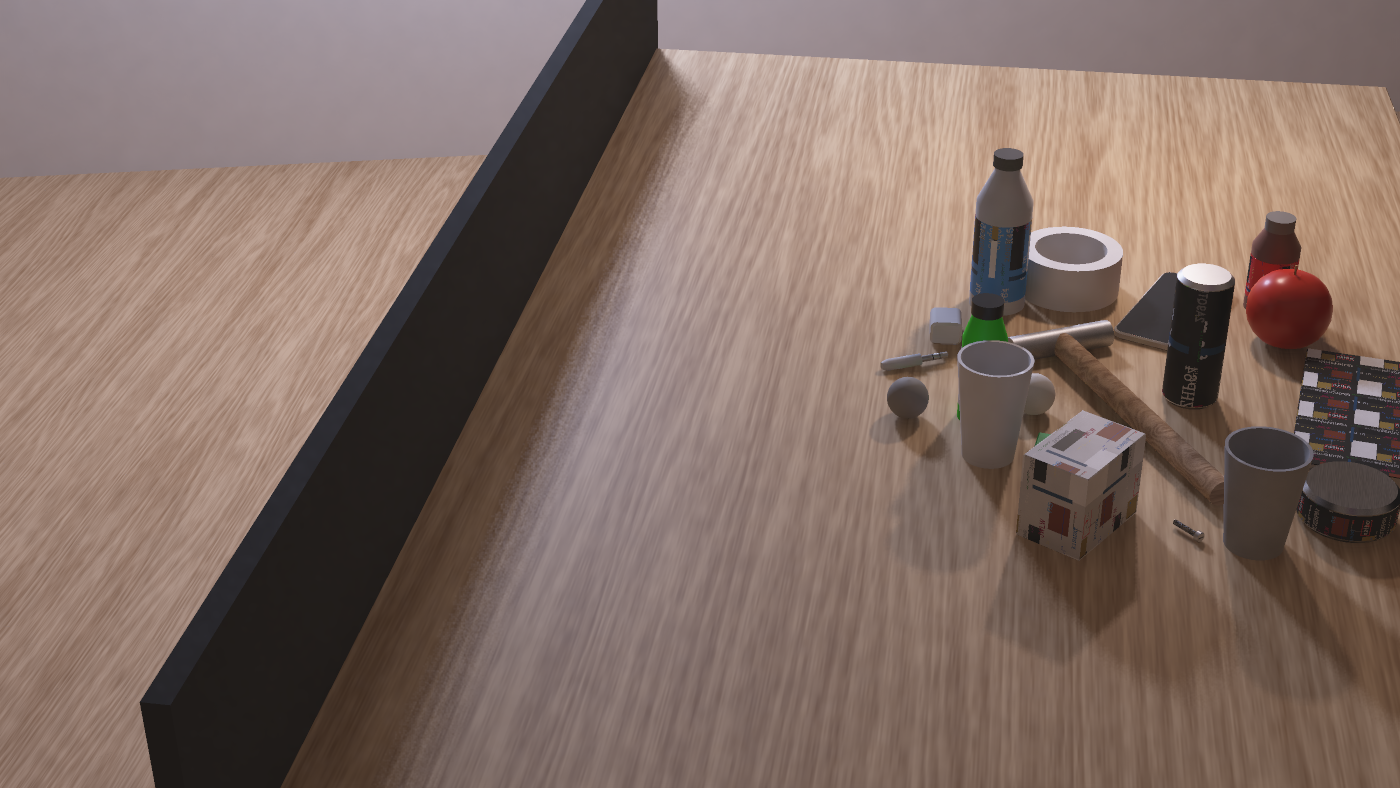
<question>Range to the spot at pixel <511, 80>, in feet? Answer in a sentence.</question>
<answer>Seen from the camera, the spot at pixel <511, 80> lies at a depth of 15.4 feet.</answer>
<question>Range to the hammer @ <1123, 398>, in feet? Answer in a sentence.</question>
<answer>Seen from the camera, the hammer @ <1123, 398> lies at a depth of 6.1 feet.</answer>
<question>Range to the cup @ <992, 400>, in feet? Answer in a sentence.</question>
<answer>Seen from the camera, the cup @ <992, 400> lies at a depth of 5.8 feet.</answer>
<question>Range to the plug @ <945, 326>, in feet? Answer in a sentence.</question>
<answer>Seen from the camera, the plug @ <945, 326> lies at a depth of 6.6 feet.</answer>
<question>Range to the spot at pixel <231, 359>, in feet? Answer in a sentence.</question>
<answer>Seen from the camera, the spot at pixel <231, 359> lies at a depth of 12.8 feet.</answer>
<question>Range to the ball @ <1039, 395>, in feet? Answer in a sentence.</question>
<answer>Seen from the camera, the ball @ <1039, 395> lies at a depth of 6.1 feet.</answer>
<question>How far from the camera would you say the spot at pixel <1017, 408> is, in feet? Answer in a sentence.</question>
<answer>The depth at the spot at pixel <1017, 408> is 5.8 feet.</answer>
